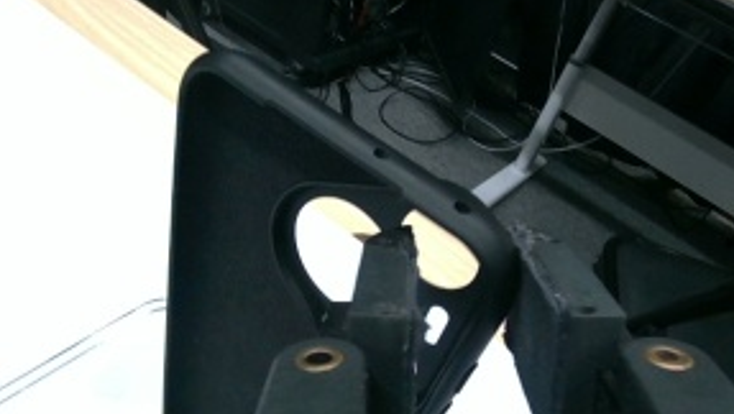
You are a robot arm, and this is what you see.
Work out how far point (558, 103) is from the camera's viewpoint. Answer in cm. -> 149.0 cm
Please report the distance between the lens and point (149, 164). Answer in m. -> 0.337 m
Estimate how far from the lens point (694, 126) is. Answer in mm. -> 1329 mm
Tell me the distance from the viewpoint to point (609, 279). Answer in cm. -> 76.1 cm
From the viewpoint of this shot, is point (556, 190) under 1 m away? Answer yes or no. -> no
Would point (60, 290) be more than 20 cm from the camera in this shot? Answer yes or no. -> yes
